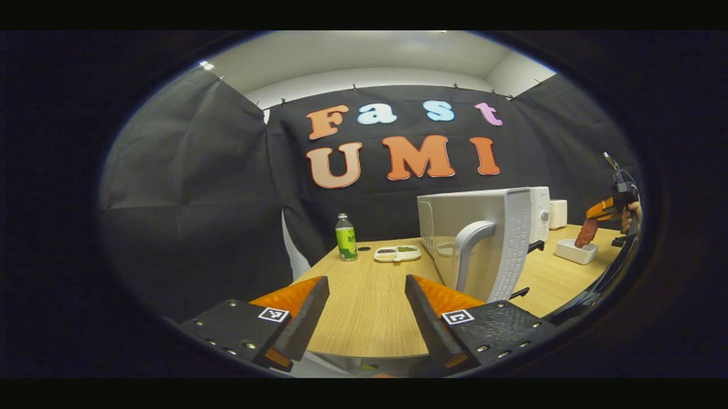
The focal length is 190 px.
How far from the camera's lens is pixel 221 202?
0.594m

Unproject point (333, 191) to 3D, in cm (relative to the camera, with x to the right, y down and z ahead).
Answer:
(-16.7, -9.8, 97.2)

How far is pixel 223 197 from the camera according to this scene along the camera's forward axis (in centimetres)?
60.7

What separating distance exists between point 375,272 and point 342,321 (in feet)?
0.762

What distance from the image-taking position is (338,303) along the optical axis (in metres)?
0.318

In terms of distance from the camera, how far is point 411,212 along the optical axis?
929mm

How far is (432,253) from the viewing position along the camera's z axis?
1.645ft

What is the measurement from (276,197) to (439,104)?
47.81 inches

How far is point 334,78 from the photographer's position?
109.5cm

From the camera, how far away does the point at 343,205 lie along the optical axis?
3.180 feet

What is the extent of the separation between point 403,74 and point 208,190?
154.3 cm

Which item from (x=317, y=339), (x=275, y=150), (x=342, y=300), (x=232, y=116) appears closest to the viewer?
(x=317, y=339)

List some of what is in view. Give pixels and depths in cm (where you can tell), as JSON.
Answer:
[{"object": "green bottle", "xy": [345, 237], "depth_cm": 55.9}, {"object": "white dish", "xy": [574, 251]}, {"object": "divided tray", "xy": [397, 253], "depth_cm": 60.7}, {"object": "meat", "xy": [586, 232]}]

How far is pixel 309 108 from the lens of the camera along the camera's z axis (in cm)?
100.6

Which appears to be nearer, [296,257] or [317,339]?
[317,339]

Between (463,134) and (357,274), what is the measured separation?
40.41 inches

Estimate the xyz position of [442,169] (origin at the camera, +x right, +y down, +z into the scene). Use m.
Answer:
(0.424, -0.234, 0.900)

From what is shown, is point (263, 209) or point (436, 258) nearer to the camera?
point (436, 258)
